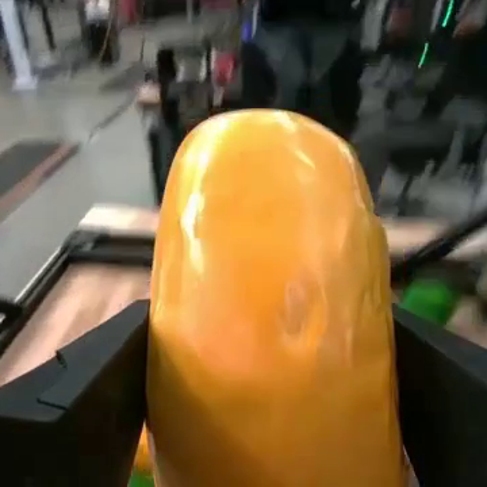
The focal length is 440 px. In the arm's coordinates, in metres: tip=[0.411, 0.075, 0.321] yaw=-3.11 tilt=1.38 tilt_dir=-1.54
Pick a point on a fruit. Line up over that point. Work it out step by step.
Fruit: pixel (269, 298)
Spot straight below the gripper: (273, 323)
Offset right in the picture ≈ -0.003 m
Offset up in the picture ≈ -0.019 m (measured parallel to the ground, though from here the point appears above the landing spot)
Picture right, in the arm's axes = (cos(yaw), sin(yaw)) = (cos(-3.11), sin(-3.11)) = (-1.000, -0.032)
Picture up, in the arm's axes = (-sin(yaw), cos(yaw)) = (0.032, -1.000)
Move = offset right · picture right + offset up · picture up = -0.003 · (-1.000, -0.032) + (-0.019) · (0.032, -1.000) = (0.002, 0.019) m
Target = tip + move = (0.411, 0.075) + (0.002, 0.019) = (0.413, 0.094) m
Length of the move = √(0.002² + 0.019²) = 0.019 m
Lined up already (within 0.02 m)? 0.019 < 0.02, so yes
